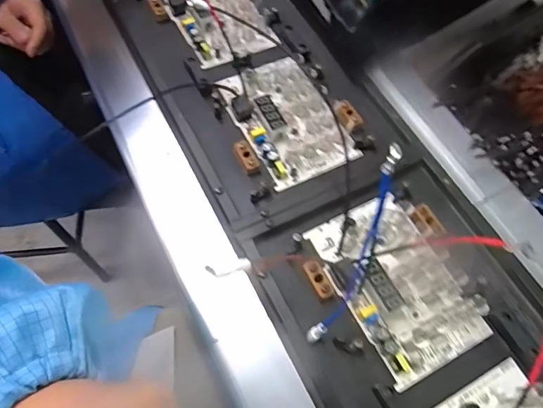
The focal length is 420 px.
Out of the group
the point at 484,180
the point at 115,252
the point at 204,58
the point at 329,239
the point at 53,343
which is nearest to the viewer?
the point at 53,343

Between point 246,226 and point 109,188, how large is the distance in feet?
1.379

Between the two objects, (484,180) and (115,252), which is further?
(115,252)

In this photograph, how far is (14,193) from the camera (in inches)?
24.59

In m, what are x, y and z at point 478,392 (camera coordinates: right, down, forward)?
(0.150, 0.136, 0.307)

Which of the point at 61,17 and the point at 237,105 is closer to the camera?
the point at 237,105

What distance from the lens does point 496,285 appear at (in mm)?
335

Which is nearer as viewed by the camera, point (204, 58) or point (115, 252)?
point (204, 58)

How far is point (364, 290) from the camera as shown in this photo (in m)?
0.329

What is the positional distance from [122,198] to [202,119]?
39.1 cm

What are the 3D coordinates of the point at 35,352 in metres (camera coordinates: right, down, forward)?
(-0.115, 0.073, 0.207)

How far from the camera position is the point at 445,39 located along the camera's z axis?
47.5 centimetres

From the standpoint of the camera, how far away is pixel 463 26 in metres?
0.471

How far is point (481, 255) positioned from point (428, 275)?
0.052 m

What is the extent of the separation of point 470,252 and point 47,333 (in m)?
0.304

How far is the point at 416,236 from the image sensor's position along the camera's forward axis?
0.343m

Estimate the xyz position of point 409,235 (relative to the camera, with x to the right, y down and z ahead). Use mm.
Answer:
(112, 25, 344)

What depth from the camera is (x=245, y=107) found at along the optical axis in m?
0.399

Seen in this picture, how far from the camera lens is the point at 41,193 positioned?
2.117 feet

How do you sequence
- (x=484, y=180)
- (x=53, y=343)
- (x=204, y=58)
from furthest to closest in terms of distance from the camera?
(x=204, y=58) → (x=484, y=180) → (x=53, y=343)

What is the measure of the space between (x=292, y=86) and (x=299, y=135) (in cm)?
5.7

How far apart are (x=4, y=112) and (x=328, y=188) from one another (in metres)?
0.468

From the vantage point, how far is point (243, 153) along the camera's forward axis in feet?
1.235
